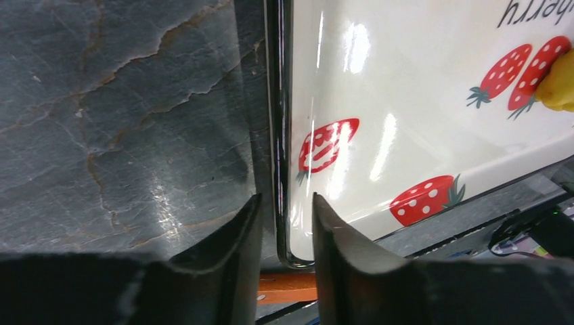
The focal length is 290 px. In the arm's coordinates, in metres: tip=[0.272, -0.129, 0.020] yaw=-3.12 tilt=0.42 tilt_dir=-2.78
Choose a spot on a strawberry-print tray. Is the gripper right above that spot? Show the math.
Strawberry-print tray: pixel (421, 128)
Going straight down, the gripper lands at: (282, 190)
Offset right in the image ≈ 0.093 m
Offset up in the image ≈ 0.010 m
Image right, in the arm's axes = (cos(yaw), sin(yaw)) = (cos(-3.12), sin(-3.12)) = (-1.000, -0.022)
Image up, in the arm's axes = (-sin(yaw), cos(yaw)) = (0.022, -1.000)
Move = offset right × image right + offset up × image up = 0.093 × (-1.000, -0.022) + 0.010 × (0.022, -1.000) = (-0.093, -0.012) m
New position = tip + move = (0.272, -0.129) + (-0.093, -0.012) = (0.179, -0.141) m
Distance to move = √((-0.093)² + (-0.012)²) = 0.094 m
Lined up (within 0.02 m)? 0.094 ≥ 0.02, so no
